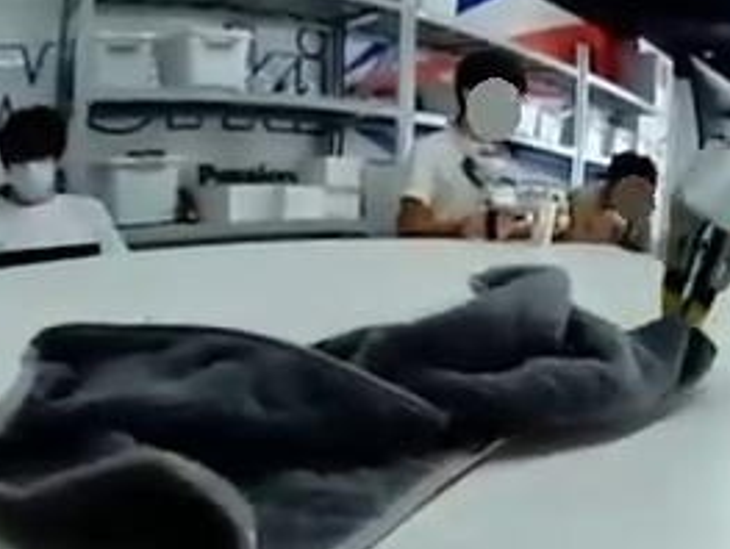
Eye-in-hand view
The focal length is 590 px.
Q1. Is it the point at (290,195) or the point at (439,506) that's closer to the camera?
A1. The point at (439,506).

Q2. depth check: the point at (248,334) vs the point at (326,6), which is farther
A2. The point at (326,6).

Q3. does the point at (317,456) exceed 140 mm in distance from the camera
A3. Yes.

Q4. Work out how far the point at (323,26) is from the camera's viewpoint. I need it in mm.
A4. About 3751 mm.

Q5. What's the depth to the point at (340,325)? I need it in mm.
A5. About 577 mm.

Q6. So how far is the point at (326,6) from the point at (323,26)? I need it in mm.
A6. About 420 mm.

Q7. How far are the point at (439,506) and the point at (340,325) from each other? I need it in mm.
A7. About 334 mm.

